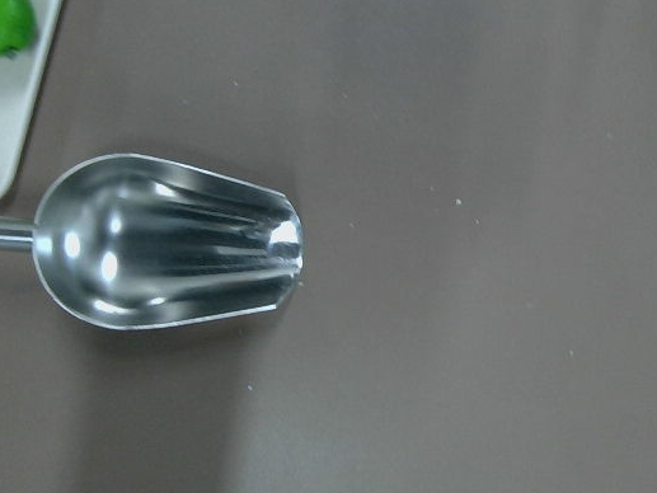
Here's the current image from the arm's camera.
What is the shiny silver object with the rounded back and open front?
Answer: It is a metal scoop.
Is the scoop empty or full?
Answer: Empty.
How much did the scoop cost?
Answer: Can't tell from the photo.
Give the 3D distance separating the metal scoop near (170, 242) and the spot at pixel (597, 268). [inches] No need to be exact. Format: JSON
Answer: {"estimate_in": 11}
